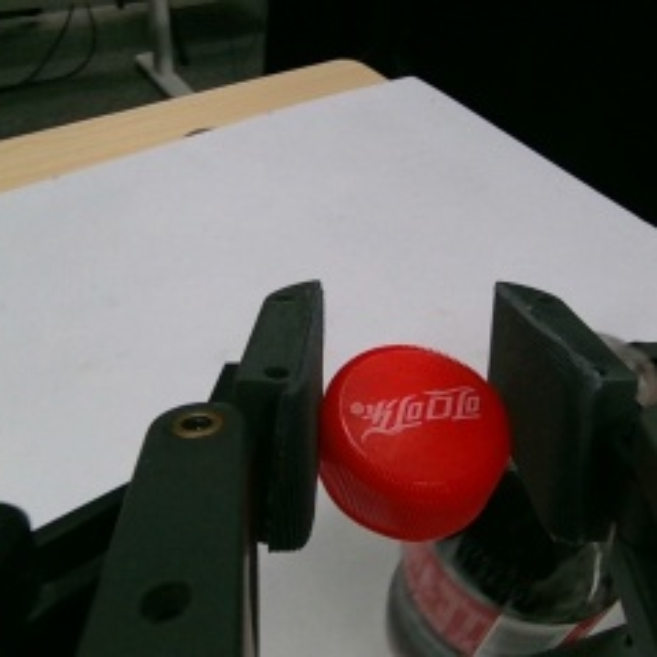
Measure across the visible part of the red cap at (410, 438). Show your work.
True span ≈ 3.2 cm
Endpoints: (367, 526), (450, 360)
Span in pixels = √((450 − 367)² + (526 − 360)²) = 186 px
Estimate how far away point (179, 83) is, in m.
1.641
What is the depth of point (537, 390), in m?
0.092
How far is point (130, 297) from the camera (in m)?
0.381
